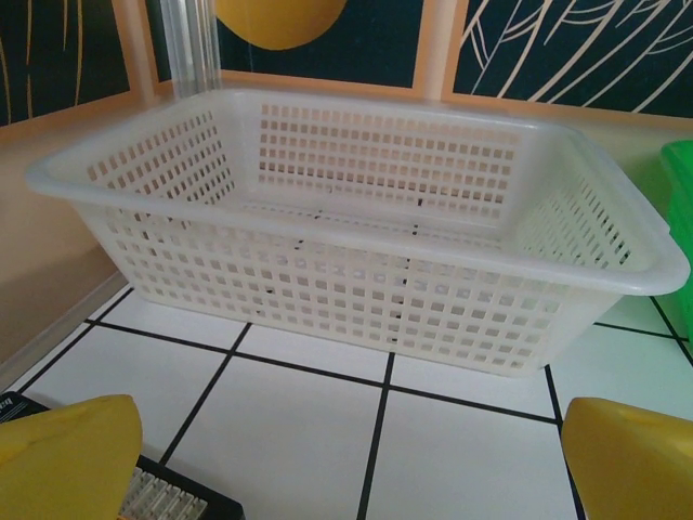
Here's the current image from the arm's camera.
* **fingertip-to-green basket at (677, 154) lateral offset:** right: 11 inches
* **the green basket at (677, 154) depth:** 14 inches
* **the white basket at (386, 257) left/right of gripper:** right
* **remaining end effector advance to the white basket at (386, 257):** 5 inches
